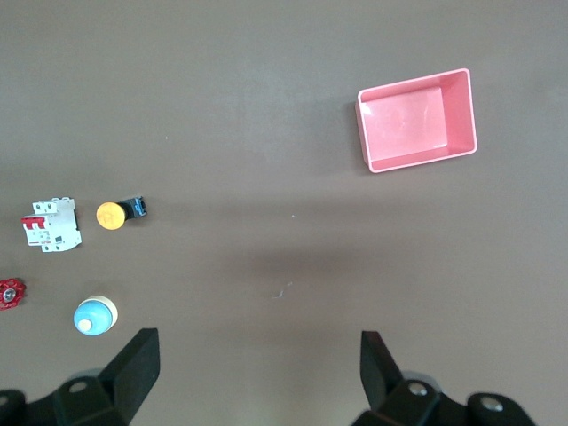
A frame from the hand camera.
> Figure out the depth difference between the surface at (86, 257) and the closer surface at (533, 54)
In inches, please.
3.1
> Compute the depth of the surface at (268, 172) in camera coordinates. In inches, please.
21.0
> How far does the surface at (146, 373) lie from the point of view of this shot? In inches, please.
5.4
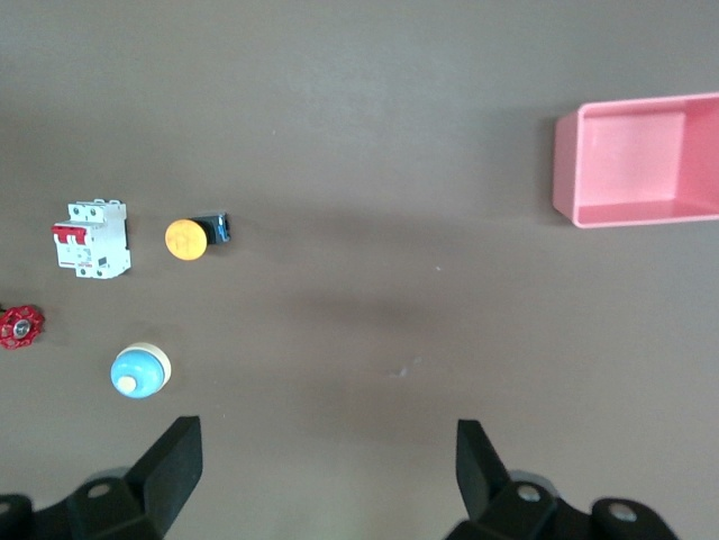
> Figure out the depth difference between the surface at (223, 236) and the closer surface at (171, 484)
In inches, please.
13.3
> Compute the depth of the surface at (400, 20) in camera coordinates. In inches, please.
16.6
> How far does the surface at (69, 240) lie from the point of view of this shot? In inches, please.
16.6
